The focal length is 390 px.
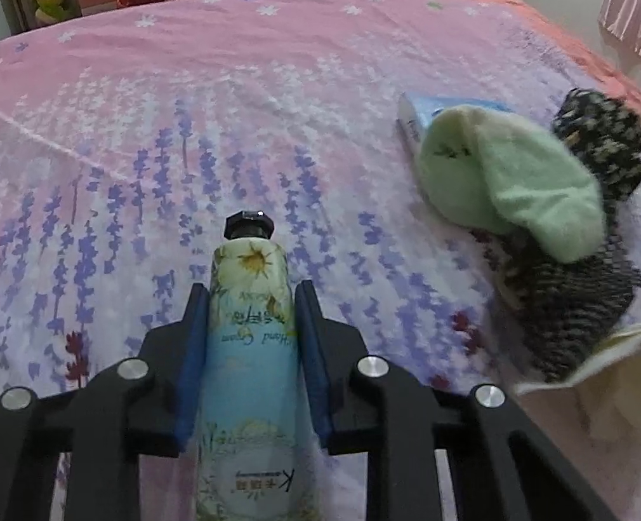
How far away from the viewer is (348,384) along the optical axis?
80 millimetres

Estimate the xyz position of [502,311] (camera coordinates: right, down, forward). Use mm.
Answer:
(78, 24, 154)

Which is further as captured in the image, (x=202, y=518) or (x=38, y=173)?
(x=38, y=173)

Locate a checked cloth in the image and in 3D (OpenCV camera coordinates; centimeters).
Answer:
[568,296], at (9.5, 1.7, 12.7)

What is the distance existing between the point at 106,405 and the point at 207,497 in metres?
0.035

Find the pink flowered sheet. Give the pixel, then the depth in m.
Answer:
(66, 169), 0.164 m

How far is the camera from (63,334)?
0.123m

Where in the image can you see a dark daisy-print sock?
(600, 143)

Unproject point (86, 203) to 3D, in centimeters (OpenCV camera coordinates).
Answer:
(-10.8, -2.4, 15.6)

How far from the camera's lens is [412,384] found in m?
0.078

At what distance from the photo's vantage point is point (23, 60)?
8.66 inches

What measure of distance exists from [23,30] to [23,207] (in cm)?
218.9

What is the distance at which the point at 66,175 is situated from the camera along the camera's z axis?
0.162 metres

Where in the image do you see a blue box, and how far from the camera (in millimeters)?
(422,112), 187 millimeters

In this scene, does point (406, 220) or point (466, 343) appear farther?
point (406, 220)

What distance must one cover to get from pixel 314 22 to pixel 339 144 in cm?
15.6

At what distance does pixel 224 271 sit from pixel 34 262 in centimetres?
9.7

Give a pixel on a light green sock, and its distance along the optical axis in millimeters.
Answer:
[511,175], 153 millimeters

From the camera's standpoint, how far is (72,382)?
0.375 feet

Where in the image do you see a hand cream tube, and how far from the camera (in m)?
[257, 487], 0.079 m

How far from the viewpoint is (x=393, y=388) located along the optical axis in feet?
0.248

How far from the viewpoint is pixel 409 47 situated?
0.270 m

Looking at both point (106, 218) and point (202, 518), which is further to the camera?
point (106, 218)
